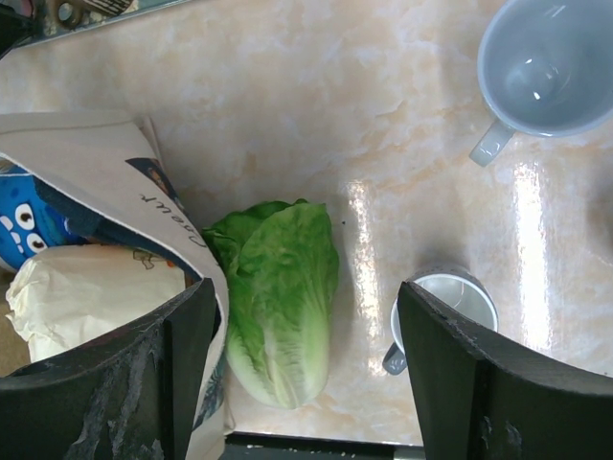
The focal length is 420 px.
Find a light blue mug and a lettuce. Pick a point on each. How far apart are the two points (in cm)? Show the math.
Light blue mug: pixel (563, 53), depth ≈ 28.0 cm
Lettuce: pixel (270, 244), depth ≈ 30.3 cm
Offset in the image plane ≈ 24.2 cm
Depth offset = 30.3 − 28.0 = 2.3 cm
Total distance = √(offset in the image plane² + depth offset²) = √(24.2² + 2.3²) = 24.3 cm
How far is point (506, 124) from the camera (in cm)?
23.9
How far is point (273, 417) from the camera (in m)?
0.42
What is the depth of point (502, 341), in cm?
9.2
